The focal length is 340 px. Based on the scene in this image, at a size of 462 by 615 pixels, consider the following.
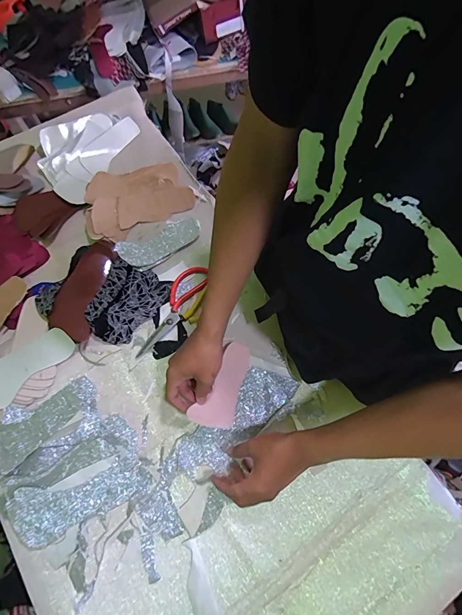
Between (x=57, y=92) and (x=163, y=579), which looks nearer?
(x=163, y=579)

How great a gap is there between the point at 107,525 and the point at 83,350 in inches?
11.28

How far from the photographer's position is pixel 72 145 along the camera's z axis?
76.4 centimetres

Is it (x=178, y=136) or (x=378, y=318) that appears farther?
(x=178, y=136)

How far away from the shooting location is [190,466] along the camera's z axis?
1.840 feet

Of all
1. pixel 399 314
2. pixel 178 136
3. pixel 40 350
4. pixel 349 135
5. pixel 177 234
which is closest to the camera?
pixel 349 135

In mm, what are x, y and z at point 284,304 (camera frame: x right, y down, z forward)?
(73, -3, 465)

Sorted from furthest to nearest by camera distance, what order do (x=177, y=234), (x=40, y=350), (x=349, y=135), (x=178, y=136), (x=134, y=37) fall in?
(x=178, y=136)
(x=134, y=37)
(x=177, y=234)
(x=40, y=350)
(x=349, y=135)

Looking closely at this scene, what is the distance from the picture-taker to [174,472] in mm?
556

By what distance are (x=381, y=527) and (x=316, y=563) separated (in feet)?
0.38

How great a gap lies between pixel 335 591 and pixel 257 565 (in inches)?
4.67

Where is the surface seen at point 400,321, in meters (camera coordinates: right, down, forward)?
(0.155, 0.013, 0.310)

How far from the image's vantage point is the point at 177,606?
49.5 cm

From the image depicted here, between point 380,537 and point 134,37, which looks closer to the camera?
point 380,537

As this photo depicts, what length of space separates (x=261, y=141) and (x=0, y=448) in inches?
23.59

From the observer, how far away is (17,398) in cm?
57.9

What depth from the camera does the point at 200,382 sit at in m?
0.51

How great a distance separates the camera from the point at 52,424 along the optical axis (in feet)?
1.87

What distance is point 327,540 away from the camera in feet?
1.74

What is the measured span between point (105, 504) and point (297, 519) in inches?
11.90

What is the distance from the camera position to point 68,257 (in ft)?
2.28

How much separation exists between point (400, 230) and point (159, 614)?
23.60 inches

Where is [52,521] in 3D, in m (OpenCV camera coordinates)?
(-0.269, 0.323, 0.513)
